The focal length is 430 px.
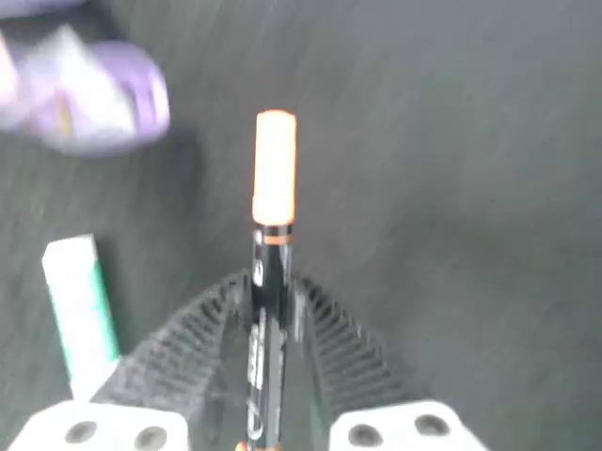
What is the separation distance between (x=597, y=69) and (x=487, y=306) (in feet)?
0.39

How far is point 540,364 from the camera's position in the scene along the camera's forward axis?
0.682ft

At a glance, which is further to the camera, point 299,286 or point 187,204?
point 187,204

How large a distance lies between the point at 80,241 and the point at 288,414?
0.14 metres

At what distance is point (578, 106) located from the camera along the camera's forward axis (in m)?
0.20

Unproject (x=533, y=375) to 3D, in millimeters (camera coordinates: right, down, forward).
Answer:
(116, 75, 209)

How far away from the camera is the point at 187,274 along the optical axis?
0.711ft

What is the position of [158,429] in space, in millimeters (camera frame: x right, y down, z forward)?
(-24, 37, 75)

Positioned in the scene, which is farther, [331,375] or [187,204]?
[187,204]

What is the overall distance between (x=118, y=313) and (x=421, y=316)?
15.4cm

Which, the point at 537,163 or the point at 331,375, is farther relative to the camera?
the point at 537,163

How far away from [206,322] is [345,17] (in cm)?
15.9

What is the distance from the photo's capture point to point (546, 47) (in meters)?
0.19

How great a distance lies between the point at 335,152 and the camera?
20.6 cm

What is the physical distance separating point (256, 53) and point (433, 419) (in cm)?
17.7

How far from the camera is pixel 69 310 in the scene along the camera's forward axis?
20.2 cm

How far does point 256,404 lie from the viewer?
0.13m

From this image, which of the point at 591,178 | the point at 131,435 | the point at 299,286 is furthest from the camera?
the point at 591,178

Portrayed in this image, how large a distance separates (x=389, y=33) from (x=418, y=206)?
0.268ft

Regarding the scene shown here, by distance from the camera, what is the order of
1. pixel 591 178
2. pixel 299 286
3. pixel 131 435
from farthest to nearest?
pixel 591 178, pixel 299 286, pixel 131 435

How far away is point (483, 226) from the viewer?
0.669 feet

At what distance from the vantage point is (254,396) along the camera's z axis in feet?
0.44

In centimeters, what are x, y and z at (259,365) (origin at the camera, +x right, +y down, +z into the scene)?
(-1.1, 4.4, 13.0)
